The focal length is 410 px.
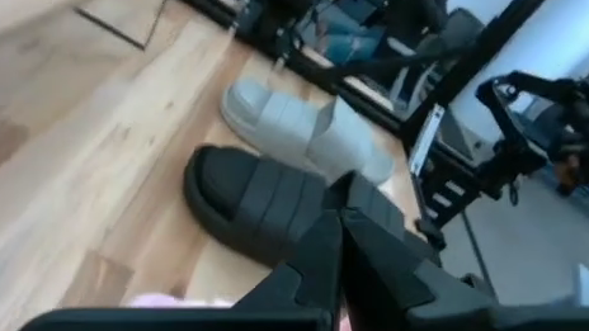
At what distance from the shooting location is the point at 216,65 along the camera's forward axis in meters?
0.650

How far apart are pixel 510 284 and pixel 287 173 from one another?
2.758 m

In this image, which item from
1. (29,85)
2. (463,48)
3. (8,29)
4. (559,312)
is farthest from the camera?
(463,48)

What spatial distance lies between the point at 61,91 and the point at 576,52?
14.420 feet

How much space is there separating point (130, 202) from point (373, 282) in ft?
1.119

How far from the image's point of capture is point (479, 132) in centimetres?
439.9

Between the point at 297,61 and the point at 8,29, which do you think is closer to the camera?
the point at 8,29

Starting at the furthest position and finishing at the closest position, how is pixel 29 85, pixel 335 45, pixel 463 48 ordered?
pixel 335 45 > pixel 463 48 > pixel 29 85

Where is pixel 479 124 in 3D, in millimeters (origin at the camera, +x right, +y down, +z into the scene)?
(1987, -438, 4374)

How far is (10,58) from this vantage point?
1.354ft

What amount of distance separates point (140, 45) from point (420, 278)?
584 millimetres

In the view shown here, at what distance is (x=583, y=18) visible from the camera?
3540 mm

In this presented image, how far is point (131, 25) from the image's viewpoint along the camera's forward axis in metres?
0.592

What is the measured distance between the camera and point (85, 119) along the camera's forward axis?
16.28 inches

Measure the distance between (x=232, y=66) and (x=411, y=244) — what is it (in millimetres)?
413

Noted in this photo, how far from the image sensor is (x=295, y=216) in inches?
15.67

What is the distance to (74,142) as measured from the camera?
384 millimetres

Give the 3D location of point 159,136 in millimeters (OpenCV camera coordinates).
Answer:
(-150, -33, 457)

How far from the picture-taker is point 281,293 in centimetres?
6.3

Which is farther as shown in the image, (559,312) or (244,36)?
(244,36)

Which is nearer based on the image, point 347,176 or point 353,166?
point 347,176

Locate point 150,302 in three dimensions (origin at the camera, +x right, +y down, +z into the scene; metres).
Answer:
(-0.099, 0.094, 0.284)

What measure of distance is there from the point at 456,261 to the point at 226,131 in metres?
2.468
